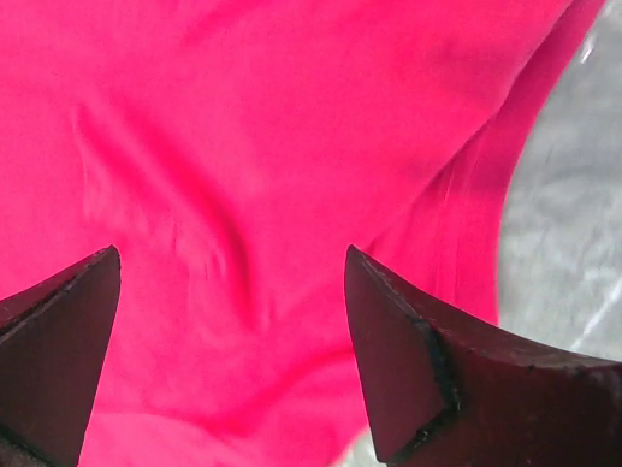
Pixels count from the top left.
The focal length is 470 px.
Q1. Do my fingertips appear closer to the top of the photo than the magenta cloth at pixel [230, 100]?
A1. no

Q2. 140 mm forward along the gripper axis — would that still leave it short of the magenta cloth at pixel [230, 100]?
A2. no

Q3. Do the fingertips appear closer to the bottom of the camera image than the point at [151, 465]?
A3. no

